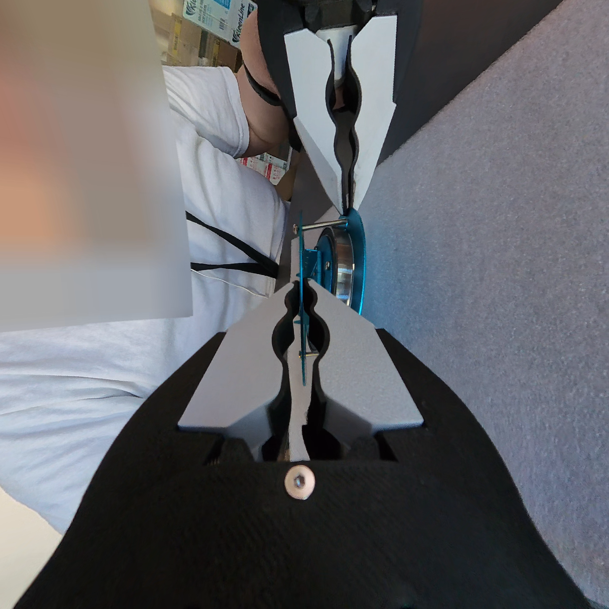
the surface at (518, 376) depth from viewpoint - 10.3 cm
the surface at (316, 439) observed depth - 21.6 cm
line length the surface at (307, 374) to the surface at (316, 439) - 5.5 cm
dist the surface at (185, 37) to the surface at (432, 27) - 278.6 cm
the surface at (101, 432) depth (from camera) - 23.9 cm
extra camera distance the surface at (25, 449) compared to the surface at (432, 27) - 4.4 cm
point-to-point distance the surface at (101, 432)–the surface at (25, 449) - 5.0 cm
